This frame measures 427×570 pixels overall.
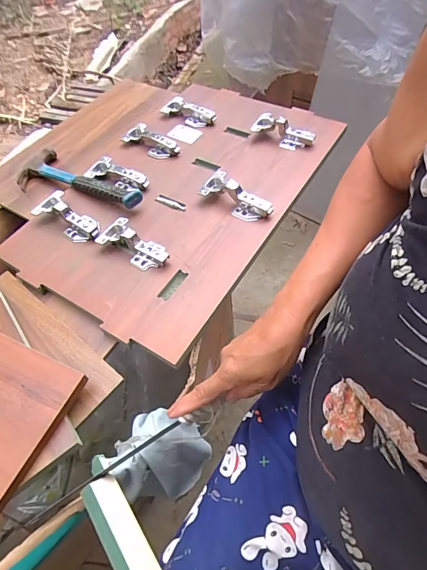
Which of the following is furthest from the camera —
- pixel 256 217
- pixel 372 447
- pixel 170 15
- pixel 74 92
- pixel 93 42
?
pixel 170 15

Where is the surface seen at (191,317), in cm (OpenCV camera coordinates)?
(-2.9, 4.3, 48.1)

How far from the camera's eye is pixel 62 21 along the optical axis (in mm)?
2162

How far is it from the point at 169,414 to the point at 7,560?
207mm

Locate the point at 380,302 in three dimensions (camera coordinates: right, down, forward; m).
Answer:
(0.107, 0.011, 0.234)

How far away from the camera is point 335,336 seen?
0.875 ft

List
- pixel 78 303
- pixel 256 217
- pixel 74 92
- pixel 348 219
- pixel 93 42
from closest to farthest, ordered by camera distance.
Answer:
pixel 348 219 → pixel 78 303 → pixel 256 217 → pixel 74 92 → pixel 93 42

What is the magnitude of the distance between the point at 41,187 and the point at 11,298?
234 millimetres

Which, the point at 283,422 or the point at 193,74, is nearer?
the point at 283,422

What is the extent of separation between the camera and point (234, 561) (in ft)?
1.14

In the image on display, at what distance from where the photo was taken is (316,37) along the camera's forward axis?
3.097ft

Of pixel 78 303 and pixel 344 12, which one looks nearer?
pixel 78 303

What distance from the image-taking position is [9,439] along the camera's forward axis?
1.260 feet

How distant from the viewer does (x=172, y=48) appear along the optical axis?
2.46 metres

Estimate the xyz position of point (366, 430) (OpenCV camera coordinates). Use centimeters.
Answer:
(12.0, 11.4, 28.7)

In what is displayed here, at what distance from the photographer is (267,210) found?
557 millimetres

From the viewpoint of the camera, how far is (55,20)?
216.3 cm

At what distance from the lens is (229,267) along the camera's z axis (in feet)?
1.71

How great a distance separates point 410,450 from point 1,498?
1.201ft

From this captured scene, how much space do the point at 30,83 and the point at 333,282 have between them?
2.10 meters

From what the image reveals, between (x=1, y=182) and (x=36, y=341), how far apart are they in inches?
14.04

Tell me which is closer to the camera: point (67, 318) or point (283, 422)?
point (283, 422)

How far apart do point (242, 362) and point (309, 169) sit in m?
0.40
